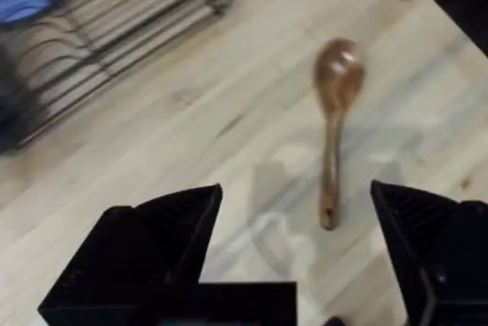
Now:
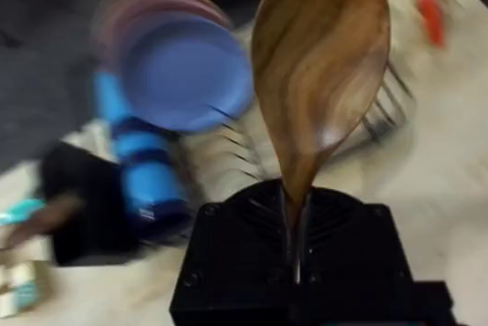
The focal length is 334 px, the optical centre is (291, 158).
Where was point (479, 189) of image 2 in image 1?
[312, 45]
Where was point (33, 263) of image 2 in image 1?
out of view
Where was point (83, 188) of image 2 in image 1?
out of view
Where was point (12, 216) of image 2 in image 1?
out of view
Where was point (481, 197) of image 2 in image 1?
[314, 52]
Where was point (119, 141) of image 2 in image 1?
out of view
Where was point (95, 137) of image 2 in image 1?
out of view
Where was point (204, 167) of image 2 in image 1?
[32, 69]
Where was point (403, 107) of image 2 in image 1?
out of view
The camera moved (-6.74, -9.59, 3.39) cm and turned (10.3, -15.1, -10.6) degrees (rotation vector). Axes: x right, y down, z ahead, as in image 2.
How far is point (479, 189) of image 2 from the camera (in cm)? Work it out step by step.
Same point in image 1: (312, 45)
Lens distortion: small
Without the rotation = (312, 45) rotated by (-10.3, 15.1, 10.6) degrees = (417, 118)
Parallax in y = 118 − 189 = -71 px
Pixels from centre = 118 − 158 = -40 px
Depth = (focal length × move down − pixels from centre × move ahead) / parallax = (334 × (-9.59) − (-40) × 3.39) / (-71) = (-3203.06 − (-135.6)) / (-71) = -3067.46 / (-71) = 43.2 cm
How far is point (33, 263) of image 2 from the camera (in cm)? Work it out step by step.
Same point in image 1: out of view, so can't triangulate
Depth by eye ≈ 49.4 cm
